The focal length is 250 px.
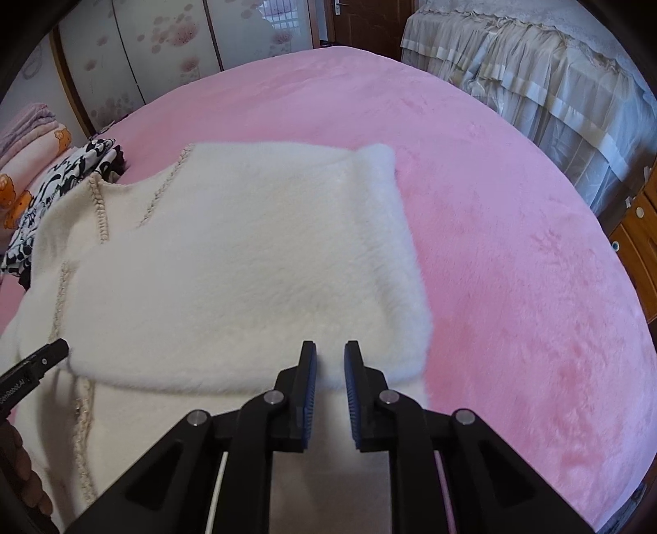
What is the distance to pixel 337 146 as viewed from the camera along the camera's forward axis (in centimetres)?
23.3

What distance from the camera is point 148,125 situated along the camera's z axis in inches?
19.40

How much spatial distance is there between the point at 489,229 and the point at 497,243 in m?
0.01

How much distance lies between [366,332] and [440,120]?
0.973ft

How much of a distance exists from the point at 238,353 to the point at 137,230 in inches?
7.68

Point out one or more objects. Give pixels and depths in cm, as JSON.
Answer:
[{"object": "pink bedspread", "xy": [513, 246], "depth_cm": 15.1}]

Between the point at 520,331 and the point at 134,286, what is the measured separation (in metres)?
0.29

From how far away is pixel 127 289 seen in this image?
6.54 inches

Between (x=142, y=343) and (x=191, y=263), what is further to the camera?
(x=191, y=263)

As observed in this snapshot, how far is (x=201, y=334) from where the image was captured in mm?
139

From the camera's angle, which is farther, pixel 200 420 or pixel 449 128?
pixel 449 128

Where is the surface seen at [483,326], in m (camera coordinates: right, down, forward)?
(0.091, 0.026, 0.126)

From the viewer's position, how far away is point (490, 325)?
126 mm

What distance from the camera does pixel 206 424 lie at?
6.2 cm

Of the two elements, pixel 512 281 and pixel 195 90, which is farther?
pixel 195 90

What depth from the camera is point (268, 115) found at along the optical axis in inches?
12.24

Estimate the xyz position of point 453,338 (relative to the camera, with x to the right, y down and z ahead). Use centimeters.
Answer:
(7.0, 3.1, 12.6)

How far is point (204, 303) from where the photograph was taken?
0.494ft
